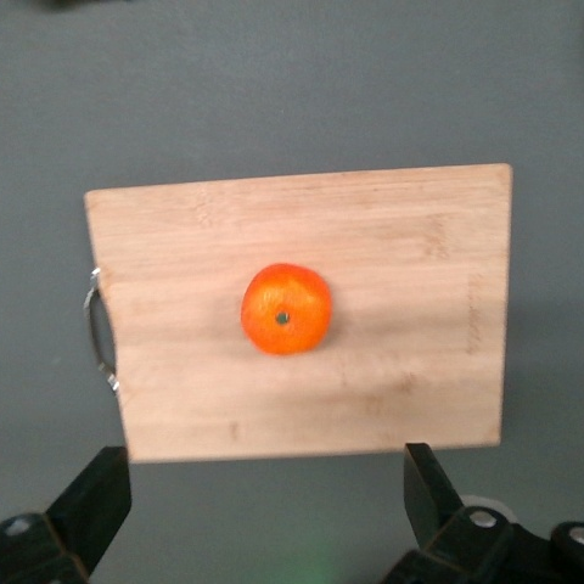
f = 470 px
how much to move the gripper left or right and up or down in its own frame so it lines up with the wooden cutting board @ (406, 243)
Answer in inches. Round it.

You'd move 4 inches to the right and 3 inches up.

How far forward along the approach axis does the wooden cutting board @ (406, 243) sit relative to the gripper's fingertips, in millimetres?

217 millimetres from the fingertips.

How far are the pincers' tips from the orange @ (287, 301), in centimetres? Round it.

About 18 centimetres.

